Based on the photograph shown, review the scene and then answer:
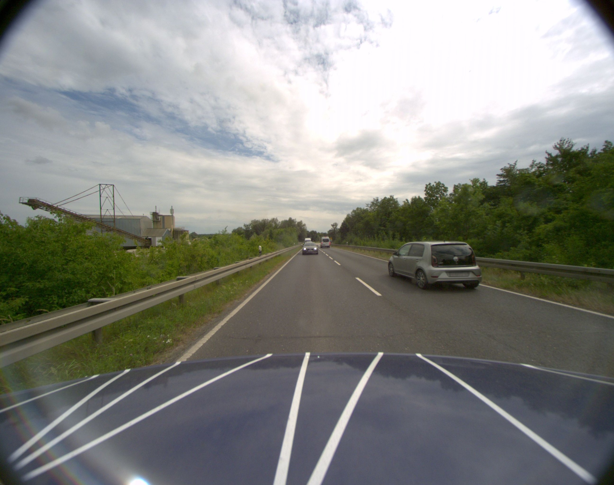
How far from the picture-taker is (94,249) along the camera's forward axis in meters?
5.07

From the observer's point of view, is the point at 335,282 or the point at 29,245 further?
the point at 335,282

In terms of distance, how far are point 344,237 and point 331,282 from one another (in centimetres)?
4924

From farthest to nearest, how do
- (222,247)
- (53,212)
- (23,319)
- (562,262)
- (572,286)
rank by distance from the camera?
1. (53,212)
2. (222,247)
3. (562,262)
4. (572,286)
5. (23,319)

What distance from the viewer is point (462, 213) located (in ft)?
50.2

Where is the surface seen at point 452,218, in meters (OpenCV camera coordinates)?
(9.98, -1.80, 14.90)

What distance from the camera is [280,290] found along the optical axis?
749 cm

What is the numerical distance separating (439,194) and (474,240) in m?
21.2

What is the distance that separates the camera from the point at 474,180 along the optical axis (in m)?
26.7

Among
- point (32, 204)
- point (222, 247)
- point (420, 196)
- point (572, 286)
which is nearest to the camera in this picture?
point (572, 286)

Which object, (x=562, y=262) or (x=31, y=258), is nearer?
(x=31, y=258)

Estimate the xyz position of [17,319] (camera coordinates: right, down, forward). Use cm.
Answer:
(-437, 112, 324)

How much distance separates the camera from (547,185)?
19.1 metres

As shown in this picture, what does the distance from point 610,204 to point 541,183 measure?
16.1 meters

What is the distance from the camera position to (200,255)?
9.04m

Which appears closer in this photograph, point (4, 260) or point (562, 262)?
point (4, 260)

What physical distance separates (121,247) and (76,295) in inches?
62.4

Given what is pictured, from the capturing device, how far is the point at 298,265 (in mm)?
14859

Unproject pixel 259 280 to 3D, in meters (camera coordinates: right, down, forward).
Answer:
(-2.02, 1.47, 8.86)

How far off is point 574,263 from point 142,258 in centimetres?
1512

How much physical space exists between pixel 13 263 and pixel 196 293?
2727 millimetres

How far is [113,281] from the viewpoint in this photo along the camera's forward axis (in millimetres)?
4912

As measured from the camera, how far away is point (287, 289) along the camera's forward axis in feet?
25.0
